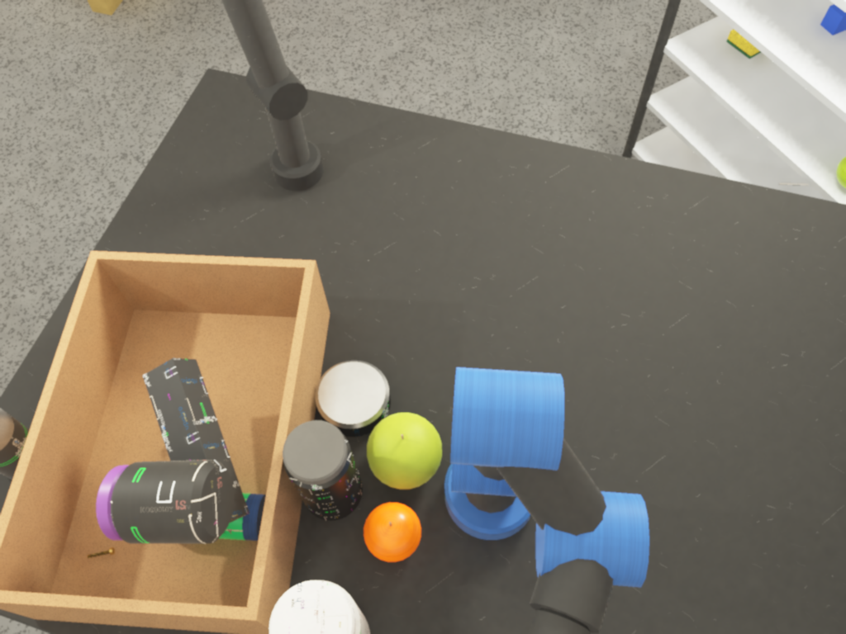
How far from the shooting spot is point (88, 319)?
846 mm

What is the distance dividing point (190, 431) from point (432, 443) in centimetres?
24.8

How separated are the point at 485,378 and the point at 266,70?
1.641ft

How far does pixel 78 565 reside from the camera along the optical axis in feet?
2.644

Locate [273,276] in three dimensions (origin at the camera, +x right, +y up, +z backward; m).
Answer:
(-0.172, 0.046, -0.867)

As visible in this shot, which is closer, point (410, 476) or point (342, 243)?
point (410, 476)

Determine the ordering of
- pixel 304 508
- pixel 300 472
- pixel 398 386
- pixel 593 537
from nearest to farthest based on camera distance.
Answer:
1. pixel 593 537
2. pixel 300 472
3. pixel 304 508
4. pixel 398 386

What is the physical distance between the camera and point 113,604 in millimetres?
674

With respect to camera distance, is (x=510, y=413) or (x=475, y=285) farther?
(x=475, y=285)

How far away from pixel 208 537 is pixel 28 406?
363 mm

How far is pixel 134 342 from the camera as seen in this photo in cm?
93.7

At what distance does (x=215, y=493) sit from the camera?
69.8 centimetres

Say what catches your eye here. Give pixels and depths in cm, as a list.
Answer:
- can (353, 397): 85.8 cm

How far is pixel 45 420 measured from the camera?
76.6 centimetres

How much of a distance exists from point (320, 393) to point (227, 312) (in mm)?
181

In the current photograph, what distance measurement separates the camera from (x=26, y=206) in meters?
1.829

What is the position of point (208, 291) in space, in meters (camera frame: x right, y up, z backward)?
(-0.258, 0.030, -0.907)

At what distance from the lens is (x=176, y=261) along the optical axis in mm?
853
